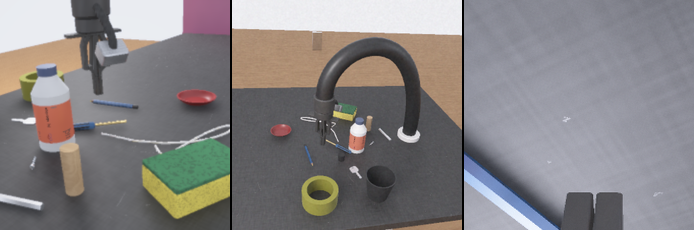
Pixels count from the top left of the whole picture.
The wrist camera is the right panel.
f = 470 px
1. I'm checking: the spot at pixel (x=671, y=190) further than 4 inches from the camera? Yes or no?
yes
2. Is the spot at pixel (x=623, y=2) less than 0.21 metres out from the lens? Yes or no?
yes
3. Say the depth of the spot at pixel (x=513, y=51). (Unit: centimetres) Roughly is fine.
around 15 centimetres
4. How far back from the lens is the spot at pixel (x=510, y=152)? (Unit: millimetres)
around 172 millimetres
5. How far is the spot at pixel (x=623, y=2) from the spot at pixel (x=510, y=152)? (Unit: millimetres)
around 69 millimetres
